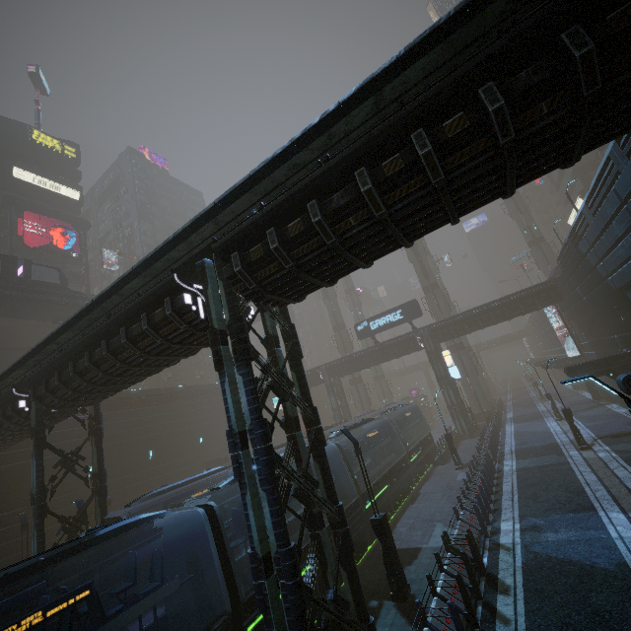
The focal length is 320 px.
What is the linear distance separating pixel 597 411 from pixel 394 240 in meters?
31.9

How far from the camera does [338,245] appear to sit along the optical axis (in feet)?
25.9

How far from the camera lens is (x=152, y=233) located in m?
55.8

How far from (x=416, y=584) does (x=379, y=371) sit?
47980mm

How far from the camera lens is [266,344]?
11.6 meters

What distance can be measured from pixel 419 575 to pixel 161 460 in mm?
29362

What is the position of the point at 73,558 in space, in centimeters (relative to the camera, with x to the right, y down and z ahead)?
(-1871, 1879, 2439)

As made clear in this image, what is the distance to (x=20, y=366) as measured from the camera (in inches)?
568

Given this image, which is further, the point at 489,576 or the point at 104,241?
the point at 104,241

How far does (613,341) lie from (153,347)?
93.0 feet

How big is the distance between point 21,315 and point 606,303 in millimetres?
49084

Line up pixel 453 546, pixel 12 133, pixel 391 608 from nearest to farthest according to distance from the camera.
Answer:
1. pixel 391 608
2. pixel 453 546
3. pixel 12 133

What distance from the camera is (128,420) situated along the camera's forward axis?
3130cm

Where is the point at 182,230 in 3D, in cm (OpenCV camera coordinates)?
(-367, -236, 873)

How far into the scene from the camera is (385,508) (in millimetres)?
17328

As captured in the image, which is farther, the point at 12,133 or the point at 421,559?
the point at 12,133

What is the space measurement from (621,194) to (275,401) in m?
29.7

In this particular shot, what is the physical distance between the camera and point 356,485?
15.8m

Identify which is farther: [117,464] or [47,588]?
[117,464]

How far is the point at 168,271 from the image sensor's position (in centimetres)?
1049

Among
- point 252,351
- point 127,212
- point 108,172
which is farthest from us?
point 108,172

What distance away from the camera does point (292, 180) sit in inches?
320

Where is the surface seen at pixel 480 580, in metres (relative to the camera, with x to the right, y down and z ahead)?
(5.39, 8.63, 10.29)
